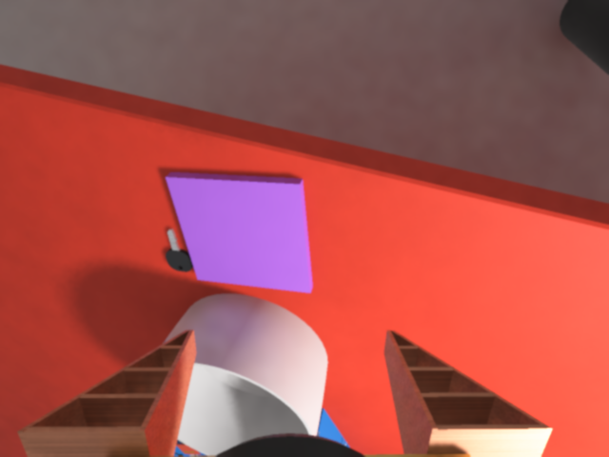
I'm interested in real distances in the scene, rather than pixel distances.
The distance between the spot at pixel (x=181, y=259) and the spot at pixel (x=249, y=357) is 3.8 inches.
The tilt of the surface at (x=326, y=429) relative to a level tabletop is 90 degrees.
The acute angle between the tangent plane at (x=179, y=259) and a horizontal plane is 0 degrees.
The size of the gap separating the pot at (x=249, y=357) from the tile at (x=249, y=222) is 0.7 inches.
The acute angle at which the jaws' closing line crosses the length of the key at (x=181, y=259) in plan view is 86 degrees.
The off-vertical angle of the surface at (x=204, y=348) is 2 degrees.
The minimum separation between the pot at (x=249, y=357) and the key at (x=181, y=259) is 1.2 inches.
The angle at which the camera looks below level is 51 degrees.
